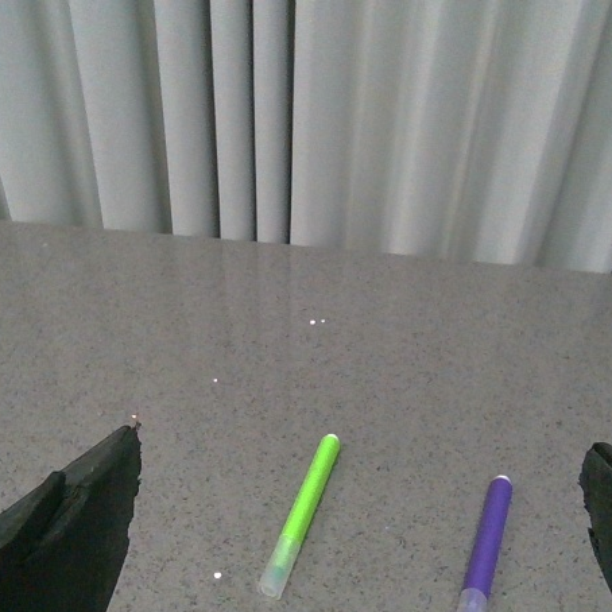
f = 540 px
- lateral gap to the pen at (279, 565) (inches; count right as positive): -1.0
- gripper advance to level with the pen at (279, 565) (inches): 5.3
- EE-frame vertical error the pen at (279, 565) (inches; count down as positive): 8.5
